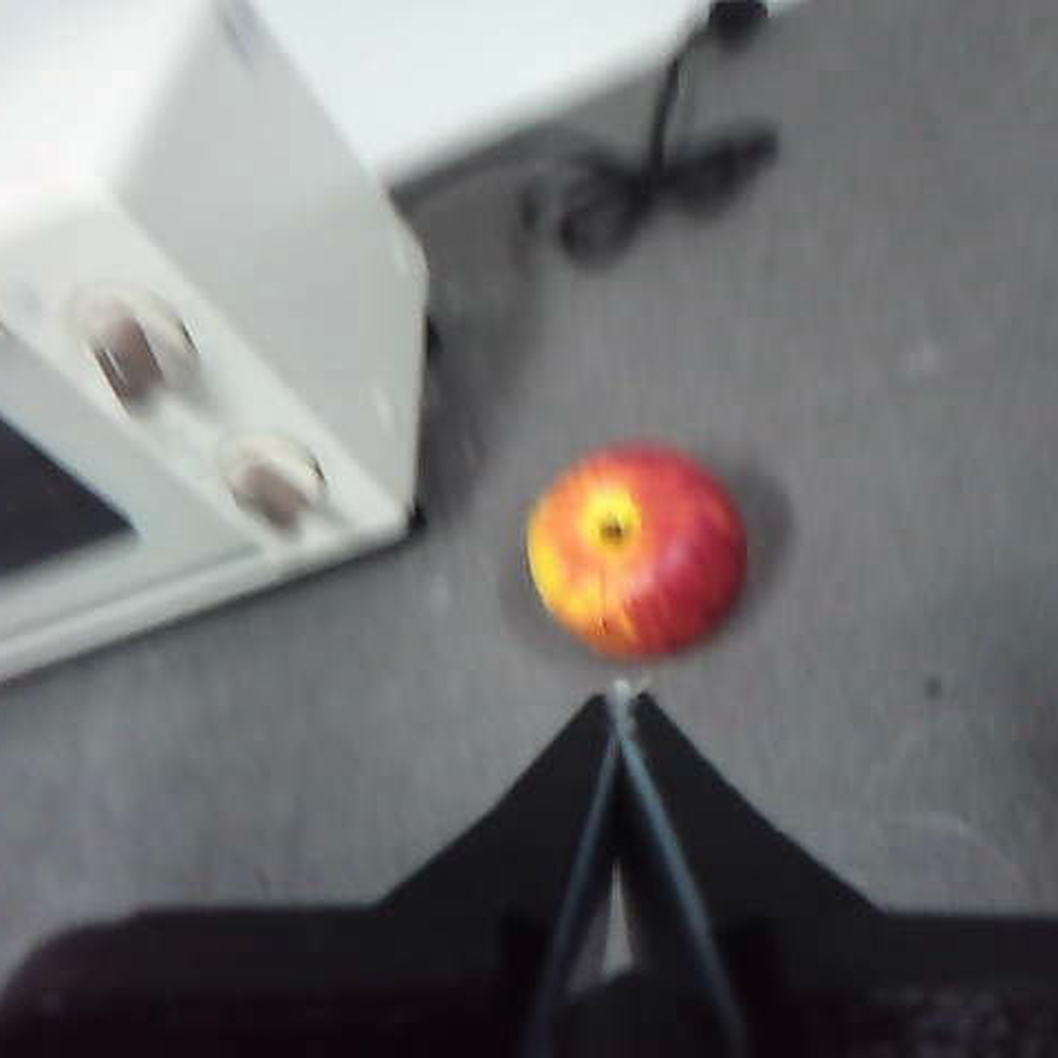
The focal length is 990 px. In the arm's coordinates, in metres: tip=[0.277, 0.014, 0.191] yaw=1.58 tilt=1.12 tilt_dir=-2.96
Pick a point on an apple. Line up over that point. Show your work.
Apple: pixel (635, 547)
Where the gripper would land: (850, 1054)
Gap right in the image ≈ -0.040 m
Gap up in the image ≈ 0.141 m
Image right, in the arm's axes = (cos(yaw), sin(yaw)) = (cos(1.58), sin(1.58)) = (-0.009, 1.000)
Image up, in the arm's axes = (-sin(yaw), cos(yaw)) = (-1.000, -0.009)
Move = gap right × image right + gap up × image up = -0.040 × (-0.009, 1.000) + 0.141 × (-1.000, -0.009) = (-0.141, -0.041) m
Target = tip + move = (0.277, 0.014) + (-0.141, -0.041) = (0.136, -0.027) m
Length of the move = √((-0.141)² + (-0.041)²) = 0.147 m
Lined up to begin with (within 0.02 m)? 0.147 ≥ 0.02, so no
